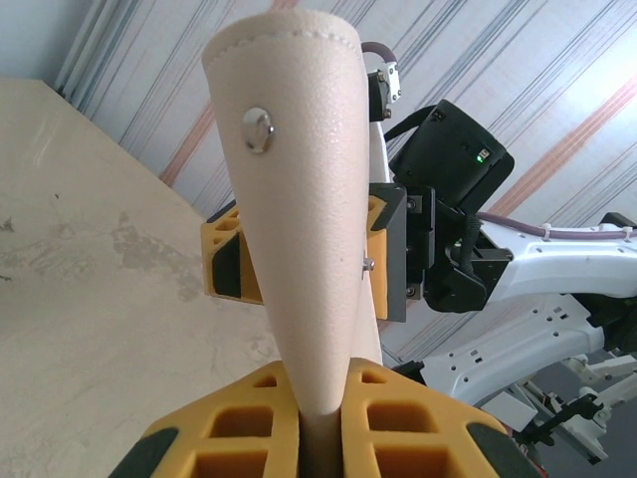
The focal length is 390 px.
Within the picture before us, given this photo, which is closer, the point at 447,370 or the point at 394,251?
the point at 394,251

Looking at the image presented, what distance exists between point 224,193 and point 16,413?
526 mm

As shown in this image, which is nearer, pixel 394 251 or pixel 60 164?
pixel 394 251

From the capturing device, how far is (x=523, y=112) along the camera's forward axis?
0.66 m

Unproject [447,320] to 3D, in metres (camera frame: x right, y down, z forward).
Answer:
(0.266, 0.167, 0.775)

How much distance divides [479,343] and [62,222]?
0.53 m

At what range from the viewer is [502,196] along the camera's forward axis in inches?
27.87

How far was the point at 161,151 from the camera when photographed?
0.77 meters

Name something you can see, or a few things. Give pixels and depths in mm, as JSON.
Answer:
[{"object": "card holder", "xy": [300, 179], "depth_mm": 57}]

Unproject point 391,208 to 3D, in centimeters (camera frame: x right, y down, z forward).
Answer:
(3.2, -1.1, 16.1)

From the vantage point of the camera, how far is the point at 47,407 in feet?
1.05

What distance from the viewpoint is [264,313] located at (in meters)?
0.62

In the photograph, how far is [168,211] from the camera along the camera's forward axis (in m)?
0.66

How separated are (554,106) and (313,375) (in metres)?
0.75

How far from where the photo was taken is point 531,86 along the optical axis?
2.125ft

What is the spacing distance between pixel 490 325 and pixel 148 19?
87.0 centimetres

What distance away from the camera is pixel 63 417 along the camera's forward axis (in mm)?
322

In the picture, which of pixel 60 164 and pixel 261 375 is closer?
pixel 261 375
